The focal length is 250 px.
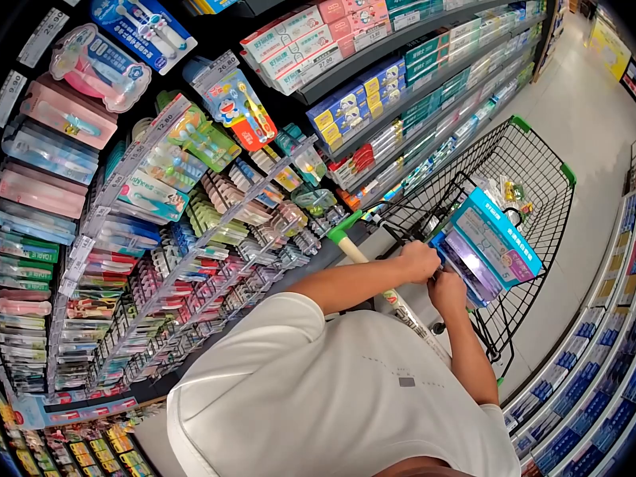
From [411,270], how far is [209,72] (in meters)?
0.49

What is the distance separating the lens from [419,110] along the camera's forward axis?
2.473 ft

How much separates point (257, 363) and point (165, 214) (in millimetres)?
495

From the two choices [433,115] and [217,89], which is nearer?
[217,89]

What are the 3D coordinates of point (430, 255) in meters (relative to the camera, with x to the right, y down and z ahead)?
(0.237, 0.034, 0.476)

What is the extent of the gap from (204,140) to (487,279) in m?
0.69

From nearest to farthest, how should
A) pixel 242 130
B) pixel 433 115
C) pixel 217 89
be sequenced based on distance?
pixel 217 89, pixel 242 130, pixel 433 115

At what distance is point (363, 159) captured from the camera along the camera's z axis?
31.27 inches

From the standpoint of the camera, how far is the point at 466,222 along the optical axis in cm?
45.4

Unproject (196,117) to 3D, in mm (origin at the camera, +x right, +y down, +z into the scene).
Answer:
(-238, -240, 397)

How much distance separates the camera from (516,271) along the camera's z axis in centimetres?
38.0

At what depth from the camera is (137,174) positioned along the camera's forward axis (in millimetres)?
390

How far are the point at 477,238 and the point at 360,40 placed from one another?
48.6 centimetres

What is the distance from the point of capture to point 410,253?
485 mm

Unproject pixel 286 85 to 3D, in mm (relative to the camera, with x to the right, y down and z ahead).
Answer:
(-57, -286, 388)

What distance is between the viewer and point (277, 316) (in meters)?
0.26

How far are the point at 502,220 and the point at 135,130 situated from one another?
2.563 ft

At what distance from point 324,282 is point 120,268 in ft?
2.05

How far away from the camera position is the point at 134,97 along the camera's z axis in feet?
0.88

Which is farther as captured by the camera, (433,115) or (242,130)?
(433,115)

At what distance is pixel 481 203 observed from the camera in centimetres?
40.1

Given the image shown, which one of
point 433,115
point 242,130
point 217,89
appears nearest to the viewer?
point 217,89
